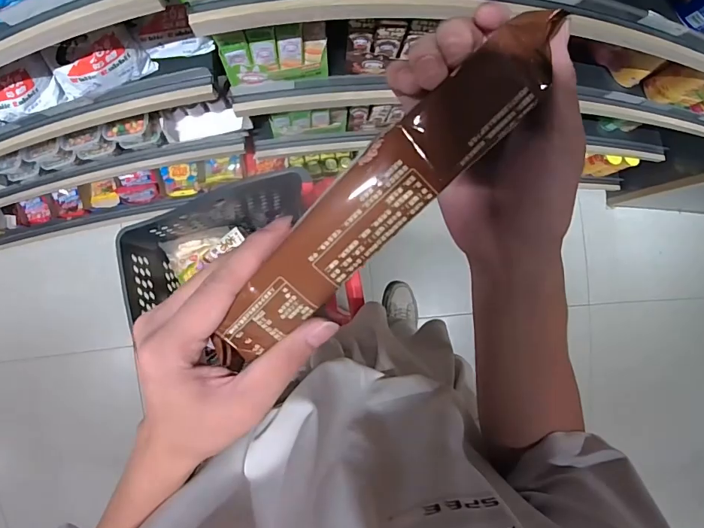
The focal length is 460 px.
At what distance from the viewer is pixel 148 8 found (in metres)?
0.413

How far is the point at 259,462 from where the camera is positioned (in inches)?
11.80

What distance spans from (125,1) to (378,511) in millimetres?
523

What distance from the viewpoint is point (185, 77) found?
64.9 centimetres

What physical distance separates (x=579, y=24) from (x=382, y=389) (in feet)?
1.886

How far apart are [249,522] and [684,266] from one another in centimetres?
209.9

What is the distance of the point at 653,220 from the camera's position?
159.4 centimetres

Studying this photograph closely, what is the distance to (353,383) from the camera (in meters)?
0.361

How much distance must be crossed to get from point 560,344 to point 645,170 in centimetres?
134.0

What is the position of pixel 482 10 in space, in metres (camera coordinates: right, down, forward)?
(0.061, -0.116, 0.181)

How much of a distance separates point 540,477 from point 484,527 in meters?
0.105

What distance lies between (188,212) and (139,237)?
132mm

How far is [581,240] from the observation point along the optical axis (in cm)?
147.2

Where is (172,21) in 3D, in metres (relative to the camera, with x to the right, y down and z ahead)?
(-0.247, -0.382, 0.596)

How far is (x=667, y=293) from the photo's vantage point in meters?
1.623

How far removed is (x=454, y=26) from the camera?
179mm

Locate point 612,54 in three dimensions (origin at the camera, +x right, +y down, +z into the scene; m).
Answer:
(0.530, -0.446, 0.757)

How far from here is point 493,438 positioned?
0.331 meters
